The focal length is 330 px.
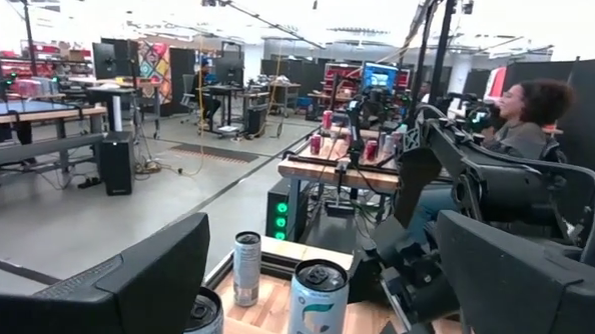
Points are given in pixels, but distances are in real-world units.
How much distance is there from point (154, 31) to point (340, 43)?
3.148m

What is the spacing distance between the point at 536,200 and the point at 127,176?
146.72 inches

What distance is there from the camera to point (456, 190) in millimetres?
345

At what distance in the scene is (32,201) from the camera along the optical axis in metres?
3.012

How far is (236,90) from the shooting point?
5.725 m

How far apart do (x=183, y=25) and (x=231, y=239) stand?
4.293m

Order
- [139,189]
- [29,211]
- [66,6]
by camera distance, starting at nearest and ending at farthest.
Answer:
1. [29,211]
2. [139,189]
3. [66,6]

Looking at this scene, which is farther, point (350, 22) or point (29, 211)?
point (350, 22)

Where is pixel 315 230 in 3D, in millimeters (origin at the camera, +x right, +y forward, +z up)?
(145, 2696, -529)

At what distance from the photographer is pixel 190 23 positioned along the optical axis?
5.472 m

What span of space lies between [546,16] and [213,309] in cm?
605.9

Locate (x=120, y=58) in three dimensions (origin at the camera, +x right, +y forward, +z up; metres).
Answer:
(-2.402, 4.354, 1.477)

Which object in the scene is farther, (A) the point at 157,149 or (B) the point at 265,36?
(B) the point at 265,36

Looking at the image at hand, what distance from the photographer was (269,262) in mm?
858

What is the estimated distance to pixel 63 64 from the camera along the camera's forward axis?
462.9cm

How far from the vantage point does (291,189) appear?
2.034 meters

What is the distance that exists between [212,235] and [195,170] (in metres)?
1.802

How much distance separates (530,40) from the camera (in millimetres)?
4897

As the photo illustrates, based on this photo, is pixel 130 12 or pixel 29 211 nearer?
pixel 29 211

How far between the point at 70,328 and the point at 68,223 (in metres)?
3.304

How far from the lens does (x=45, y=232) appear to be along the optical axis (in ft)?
8.278

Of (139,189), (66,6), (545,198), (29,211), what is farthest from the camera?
(66,6)

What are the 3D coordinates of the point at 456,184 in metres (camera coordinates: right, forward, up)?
(0.169, 0.348, -0.019)
